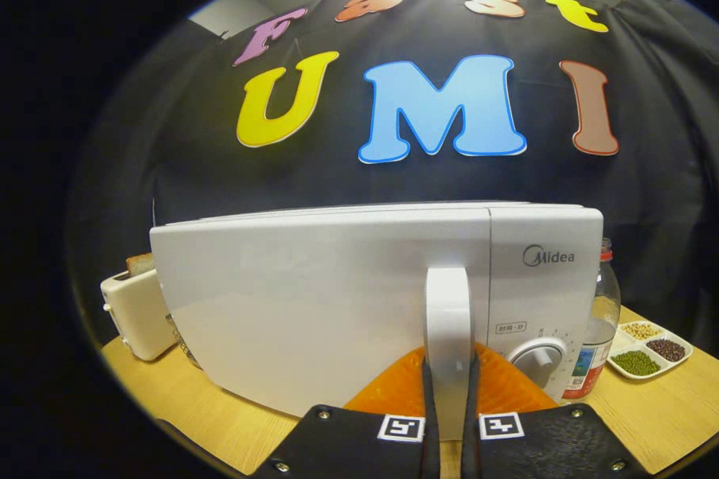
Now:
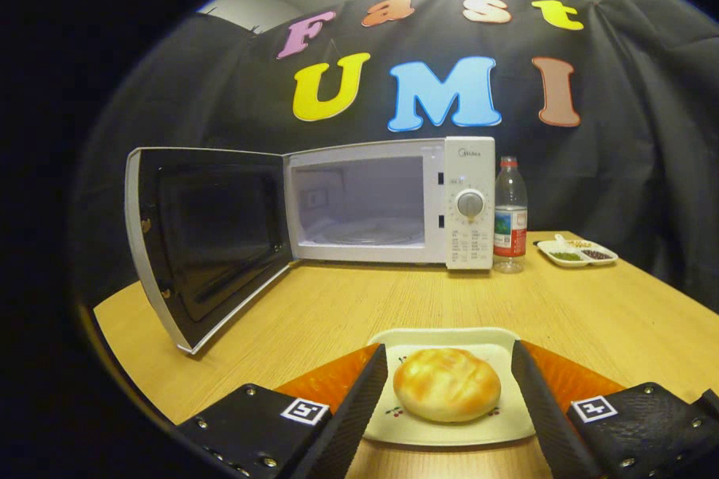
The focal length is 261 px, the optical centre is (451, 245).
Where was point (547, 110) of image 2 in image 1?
[582, 134]
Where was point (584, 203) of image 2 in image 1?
[625, 258]
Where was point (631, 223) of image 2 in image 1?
[676, 278]
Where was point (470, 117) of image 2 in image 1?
[480, 142]
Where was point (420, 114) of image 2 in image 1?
[405, 137]
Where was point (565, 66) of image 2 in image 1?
[597, 74]
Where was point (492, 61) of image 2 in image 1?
[508, 62]
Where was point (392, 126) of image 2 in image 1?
[364, 156]
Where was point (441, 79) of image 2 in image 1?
[437, 85]
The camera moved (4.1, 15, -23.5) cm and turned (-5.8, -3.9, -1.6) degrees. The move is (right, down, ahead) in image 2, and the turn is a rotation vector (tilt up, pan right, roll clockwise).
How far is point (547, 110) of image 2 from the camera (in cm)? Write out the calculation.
Match in image 1: (582, 134)
Lens distortion: too large to triangulate
Estimated depth ≈ 66.3 cm
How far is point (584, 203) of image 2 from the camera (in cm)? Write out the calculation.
Match in image 1: (625, 258)
Lens distortion: too large to triangulate
Estimated depth ≈ 74.7 cm
